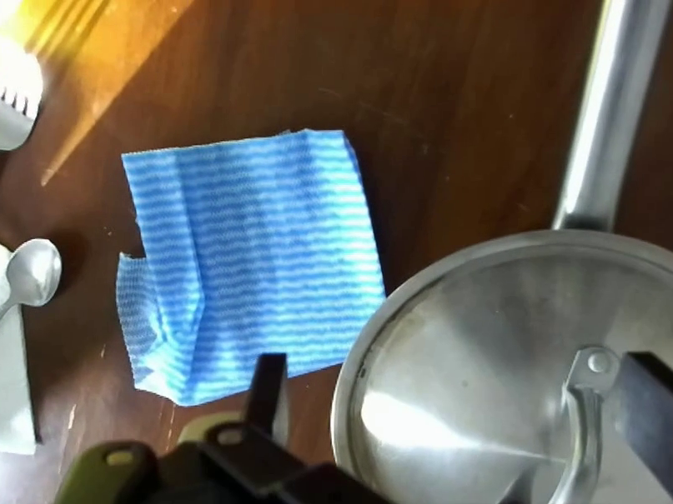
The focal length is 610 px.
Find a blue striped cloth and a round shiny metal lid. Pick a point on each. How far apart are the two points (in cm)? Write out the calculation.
Blue striped cloth: at (256, 266), depth ≈ 34.9 cm
Round shiny metal lid: at (485, 350), depth ≈ 26.1 cm
Difference across the image ≈ 11.7 cm
Depth difference = 34.9 - 26.1 = 8.8 cm
Distance = sqrt(difference across the image^2 + depth difference^2) = sqrt(11.7^2 + 8.8^2) = 14.6 cm
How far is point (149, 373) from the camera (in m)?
0.372
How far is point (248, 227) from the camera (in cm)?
34.2
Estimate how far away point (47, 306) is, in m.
0.387
